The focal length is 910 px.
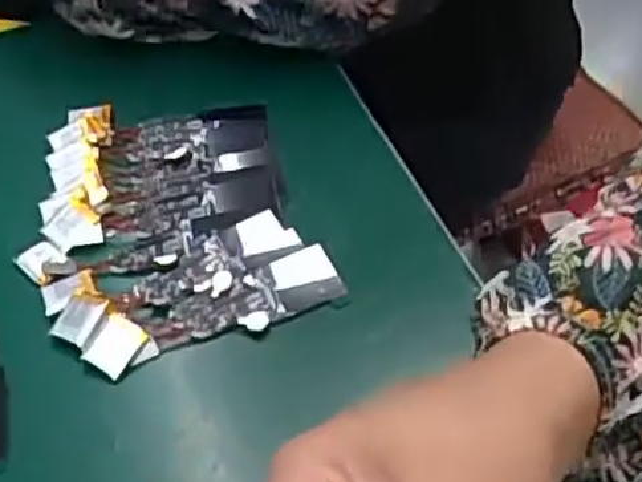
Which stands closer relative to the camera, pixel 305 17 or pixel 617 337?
pixel 617 337

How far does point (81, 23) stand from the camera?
0.532 m

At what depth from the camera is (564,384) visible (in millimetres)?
276

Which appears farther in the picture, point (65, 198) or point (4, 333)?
point (65, 198)

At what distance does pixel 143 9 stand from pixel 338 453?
0.348 m

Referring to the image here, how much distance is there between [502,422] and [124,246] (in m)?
0.223

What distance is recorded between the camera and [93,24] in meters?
0.523

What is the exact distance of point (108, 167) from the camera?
1.518 ft

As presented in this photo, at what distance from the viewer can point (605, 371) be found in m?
0.281

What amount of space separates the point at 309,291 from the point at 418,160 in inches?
12.94

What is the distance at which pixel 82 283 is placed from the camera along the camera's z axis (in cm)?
40.3

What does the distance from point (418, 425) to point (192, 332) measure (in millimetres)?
163

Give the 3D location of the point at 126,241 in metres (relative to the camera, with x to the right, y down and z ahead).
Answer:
(-0.092, 0.000, 0.426)

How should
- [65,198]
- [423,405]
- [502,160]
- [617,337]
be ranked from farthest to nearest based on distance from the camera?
[502,160], [65,198], [617,337], [423,405]

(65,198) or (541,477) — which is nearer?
(541,477)

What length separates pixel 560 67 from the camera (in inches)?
29.19

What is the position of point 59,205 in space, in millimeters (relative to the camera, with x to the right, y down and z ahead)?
(-126, -17, 433)

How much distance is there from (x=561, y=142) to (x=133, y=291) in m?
0.565

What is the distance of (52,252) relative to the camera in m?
0.423

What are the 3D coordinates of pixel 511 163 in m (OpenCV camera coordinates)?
(0.168, -0.067, 0.822)

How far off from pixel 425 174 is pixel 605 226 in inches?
15.62

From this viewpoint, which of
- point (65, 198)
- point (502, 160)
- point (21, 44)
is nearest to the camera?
point (65, 198)

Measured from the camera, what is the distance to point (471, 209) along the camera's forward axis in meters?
0.847
